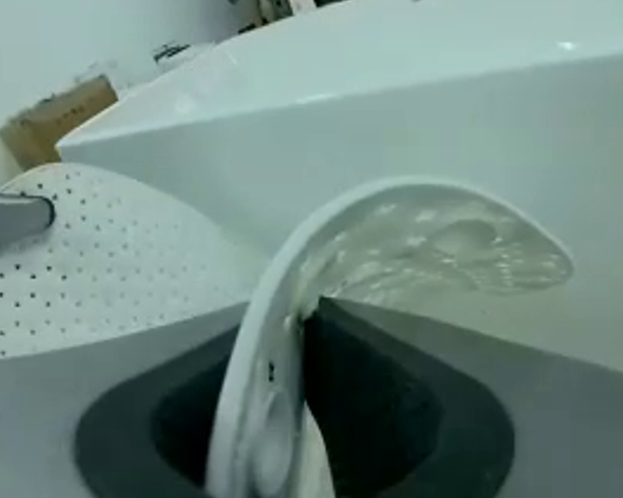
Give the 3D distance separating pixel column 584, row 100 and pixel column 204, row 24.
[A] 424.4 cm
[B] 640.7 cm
A
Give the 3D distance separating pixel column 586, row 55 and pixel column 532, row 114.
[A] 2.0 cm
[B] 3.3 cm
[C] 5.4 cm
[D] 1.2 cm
C
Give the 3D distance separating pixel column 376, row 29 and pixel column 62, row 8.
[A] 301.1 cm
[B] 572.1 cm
A
